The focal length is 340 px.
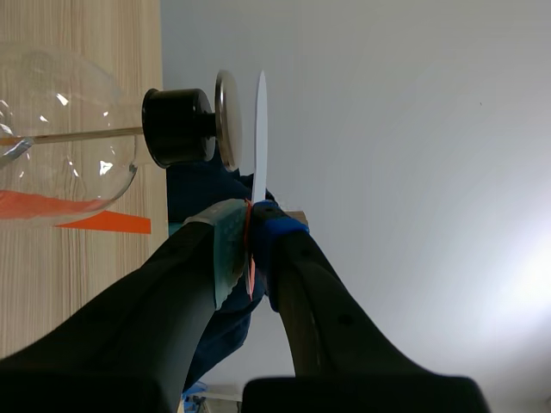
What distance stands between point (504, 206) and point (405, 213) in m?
0.34

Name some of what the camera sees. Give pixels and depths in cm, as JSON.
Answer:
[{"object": "round metal disc", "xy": [226, 120], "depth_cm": 15.0}]

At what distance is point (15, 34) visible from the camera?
0.23m

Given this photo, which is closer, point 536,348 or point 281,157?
point 281,157

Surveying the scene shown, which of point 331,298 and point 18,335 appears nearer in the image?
point 331,298

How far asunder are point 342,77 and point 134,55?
629 millimetres

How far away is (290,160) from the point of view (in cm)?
105.0

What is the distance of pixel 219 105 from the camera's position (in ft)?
0.48

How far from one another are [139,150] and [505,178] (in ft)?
4.03

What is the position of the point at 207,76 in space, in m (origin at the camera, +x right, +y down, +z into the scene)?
(-0.199, -0.345, 0.901)

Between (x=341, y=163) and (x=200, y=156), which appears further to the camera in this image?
(x=341, y=163)

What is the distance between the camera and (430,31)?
0.85 m

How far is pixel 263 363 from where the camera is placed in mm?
1774

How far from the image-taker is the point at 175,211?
0.54 m

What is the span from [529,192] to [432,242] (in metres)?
0.35

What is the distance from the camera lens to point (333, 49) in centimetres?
87.4

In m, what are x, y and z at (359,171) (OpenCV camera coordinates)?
(0.250, -0.105, 1.076)

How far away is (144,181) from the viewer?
1.365 feet
